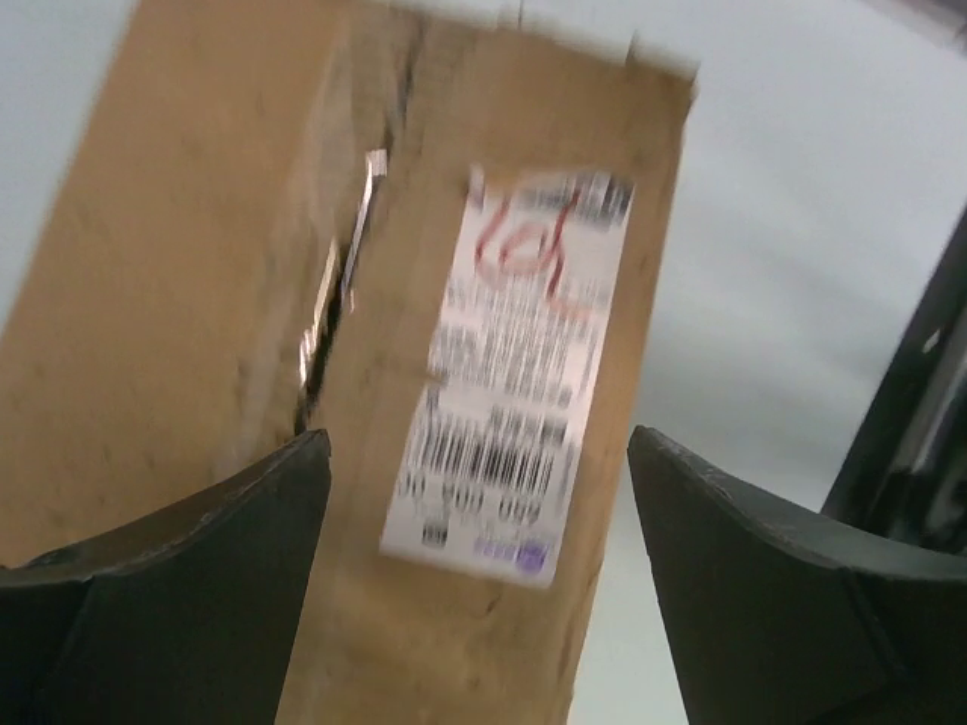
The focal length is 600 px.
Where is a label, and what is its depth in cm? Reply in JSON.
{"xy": [514, 379], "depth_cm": 17.7}
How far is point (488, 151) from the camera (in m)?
0.188
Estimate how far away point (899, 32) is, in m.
0.437
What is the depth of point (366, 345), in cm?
17.5
